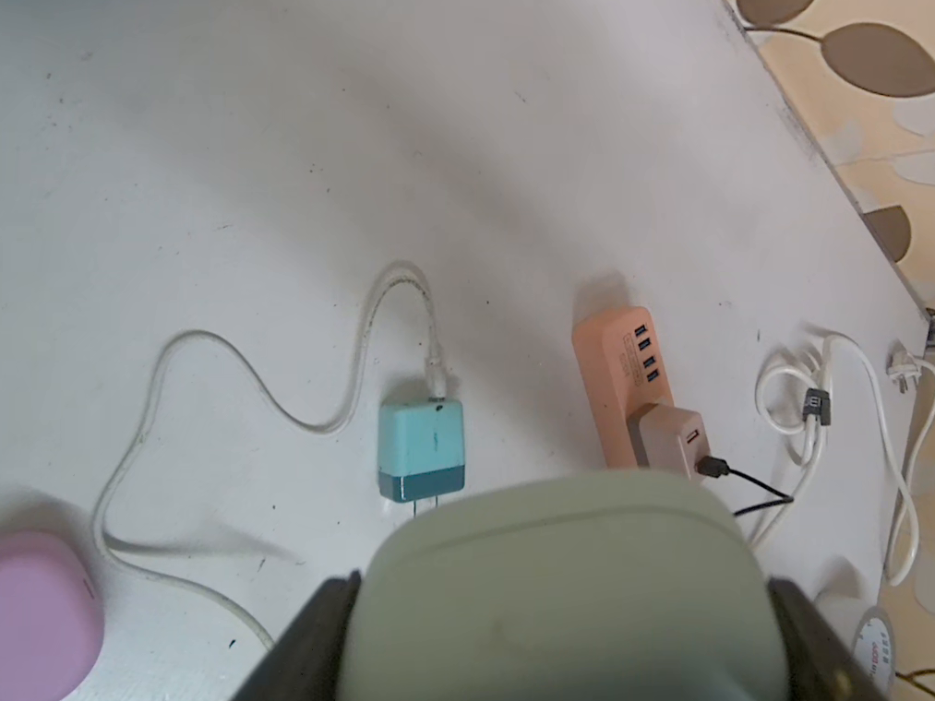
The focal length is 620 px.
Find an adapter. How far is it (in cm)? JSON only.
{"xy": [676, 434], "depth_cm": 37.0}
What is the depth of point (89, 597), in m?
0.235
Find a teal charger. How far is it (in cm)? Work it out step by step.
Position in the image: (420, 437)
Edge pixels: (377, 451), (464, 451)
Apparent size = 464 - 377 = 87 px
True size ≈ 4.5 cm
Depth = focal length · true size / apparent size = 620 · 4.5 / 87 = 32.1 cm
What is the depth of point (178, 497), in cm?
27.1
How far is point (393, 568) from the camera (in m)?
0.082
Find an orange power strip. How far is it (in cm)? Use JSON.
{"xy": [623, 372], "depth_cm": 40.4}
